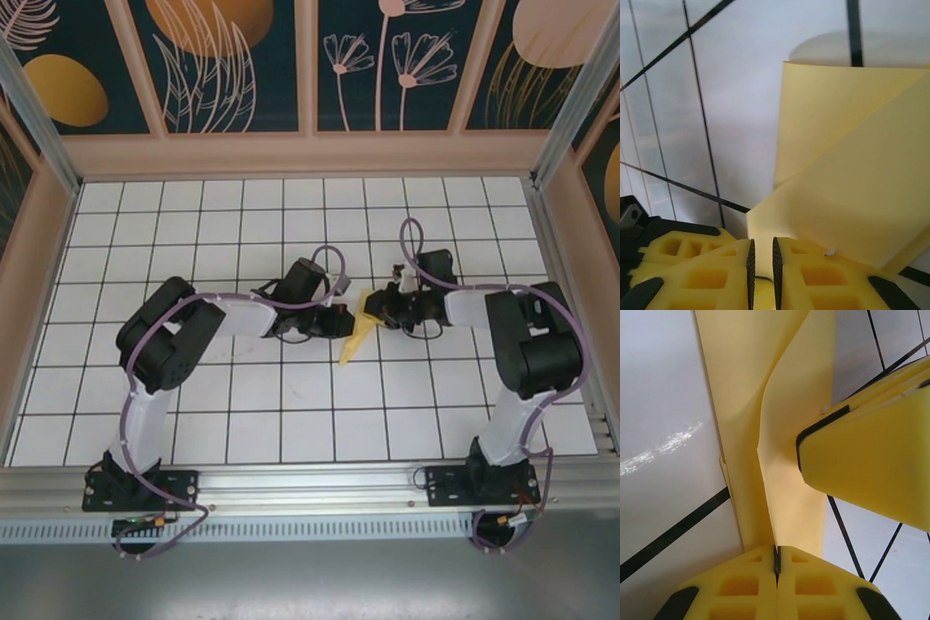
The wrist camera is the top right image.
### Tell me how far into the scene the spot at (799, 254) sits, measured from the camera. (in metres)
approx. 0.075 metres

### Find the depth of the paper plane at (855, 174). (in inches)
approx. 2.9 inches

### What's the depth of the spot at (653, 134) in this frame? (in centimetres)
approx. 23.4 centimetres

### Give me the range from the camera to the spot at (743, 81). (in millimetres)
approx. 114 millimetres

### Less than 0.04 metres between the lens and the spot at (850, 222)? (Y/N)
N

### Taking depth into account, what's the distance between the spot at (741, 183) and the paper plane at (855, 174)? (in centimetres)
approx. 7.3 centimetres

